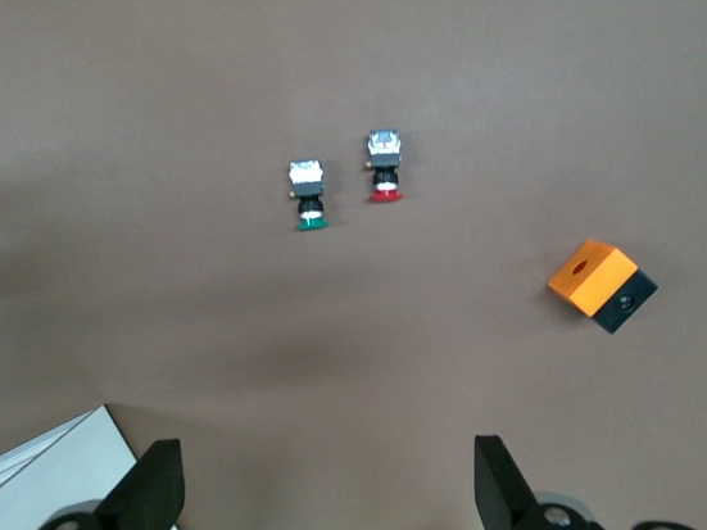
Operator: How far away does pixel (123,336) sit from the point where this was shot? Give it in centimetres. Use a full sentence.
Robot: The distance between the lens and pixel (123,336) is 64.4 cm.
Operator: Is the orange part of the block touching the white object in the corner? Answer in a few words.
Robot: No, they're apart.
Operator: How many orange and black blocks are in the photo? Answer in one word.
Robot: One
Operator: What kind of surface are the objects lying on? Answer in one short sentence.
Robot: They are lying on a plain, smooth, greyish-brown surface.
